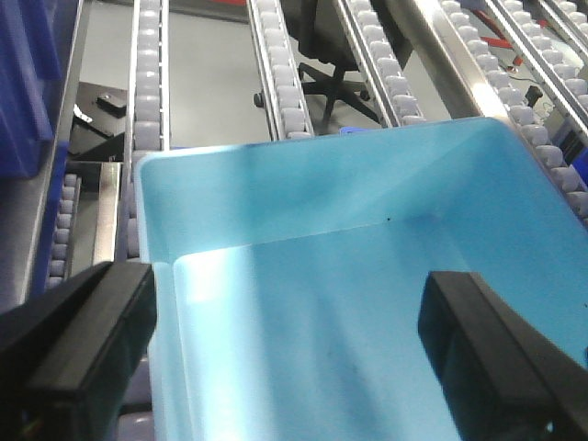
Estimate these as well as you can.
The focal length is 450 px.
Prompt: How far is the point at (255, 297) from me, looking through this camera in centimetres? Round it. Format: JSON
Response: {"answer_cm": 35}

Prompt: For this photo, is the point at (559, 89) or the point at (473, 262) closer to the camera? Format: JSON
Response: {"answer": "point at (473, 262)"}

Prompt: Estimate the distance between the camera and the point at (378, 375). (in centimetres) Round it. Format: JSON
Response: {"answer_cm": 32}

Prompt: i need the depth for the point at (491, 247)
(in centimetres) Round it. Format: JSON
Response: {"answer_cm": 36}

